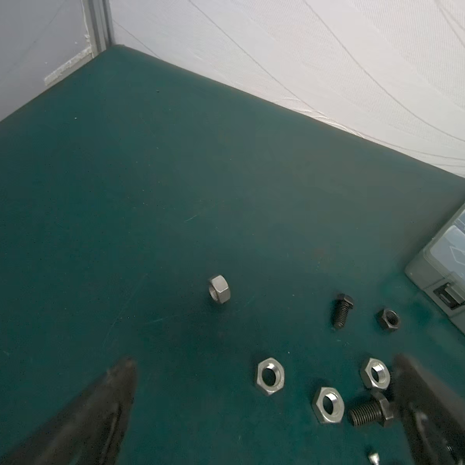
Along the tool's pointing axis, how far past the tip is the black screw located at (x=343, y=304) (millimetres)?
around 148mm
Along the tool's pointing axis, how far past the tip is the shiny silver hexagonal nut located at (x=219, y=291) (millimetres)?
around 128mm
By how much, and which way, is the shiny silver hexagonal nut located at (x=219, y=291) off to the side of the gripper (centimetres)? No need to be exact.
left 4cm
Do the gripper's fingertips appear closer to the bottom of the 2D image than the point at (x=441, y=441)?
no
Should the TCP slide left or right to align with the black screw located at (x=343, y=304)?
right
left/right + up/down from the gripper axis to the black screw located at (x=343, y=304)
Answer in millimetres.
right 86mm; down 104mm
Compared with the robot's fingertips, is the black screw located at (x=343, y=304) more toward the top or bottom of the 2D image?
top
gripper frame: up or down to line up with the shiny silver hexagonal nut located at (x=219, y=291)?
down
